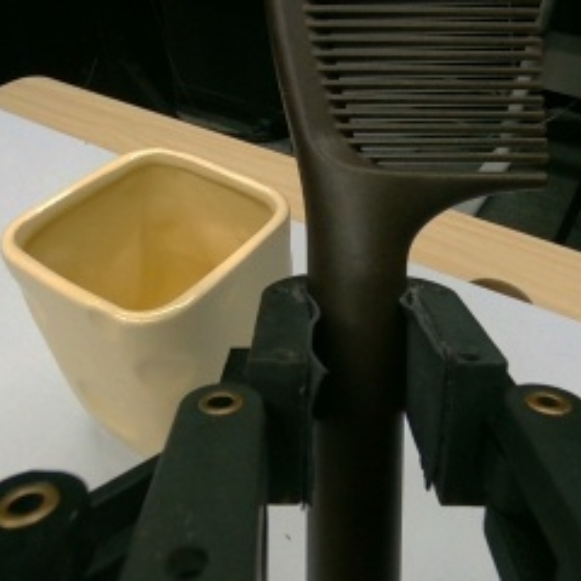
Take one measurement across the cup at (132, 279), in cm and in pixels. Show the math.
True size ≈ 10.0 cm
Edges: (60, 367), (224, 170)
Size in the image = √((224 - 60)² + (367 - 170)²) = 256 px
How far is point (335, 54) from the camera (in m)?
0.076
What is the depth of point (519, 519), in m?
0.063
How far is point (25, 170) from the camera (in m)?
0.403
